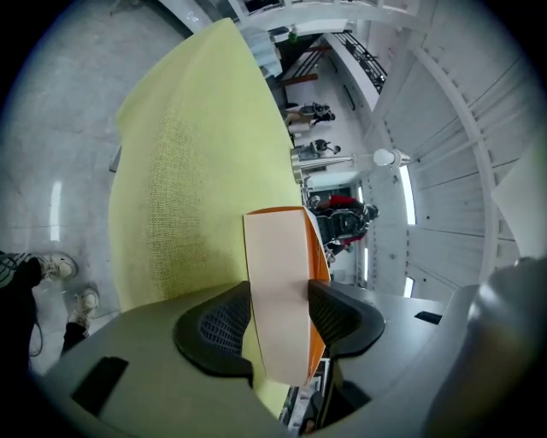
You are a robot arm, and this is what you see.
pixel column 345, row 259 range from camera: 522.2 cm.
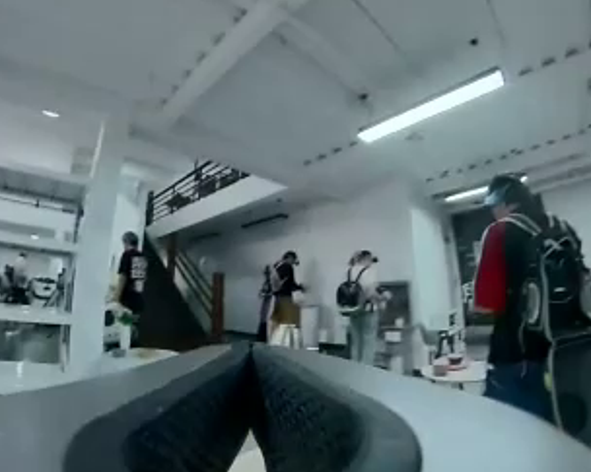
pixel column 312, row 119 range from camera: 284.5 cm.
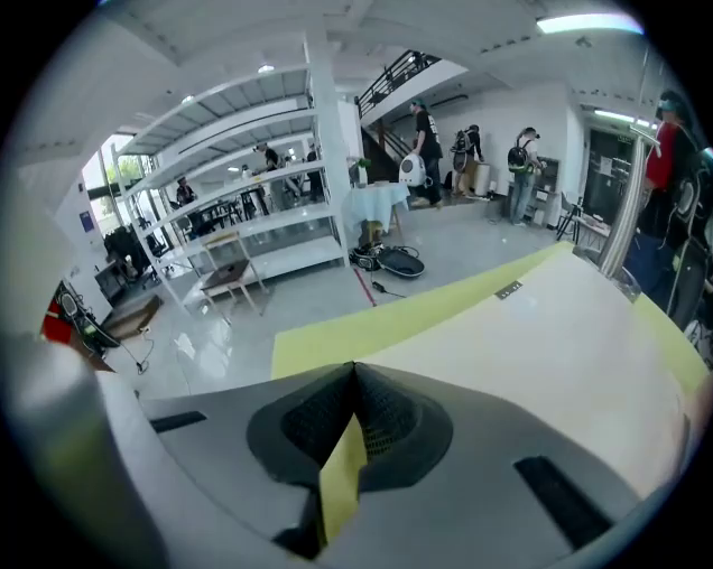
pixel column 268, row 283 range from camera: 165.7 cm.
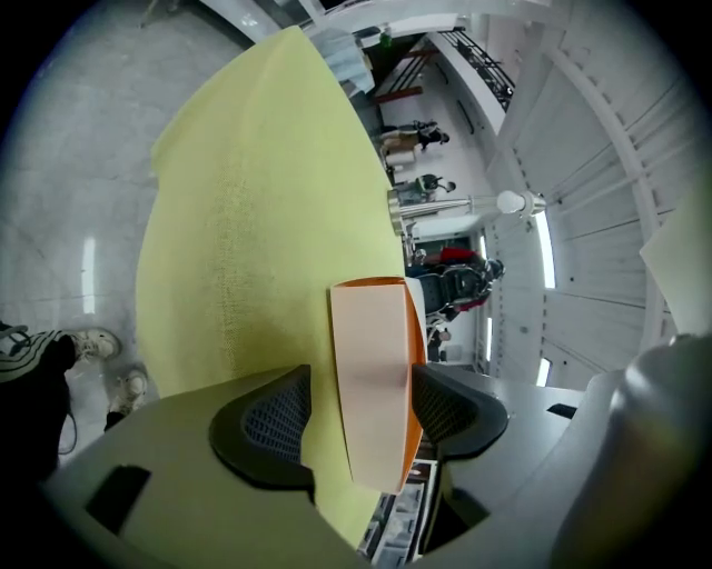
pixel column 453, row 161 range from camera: 326.7 cm.
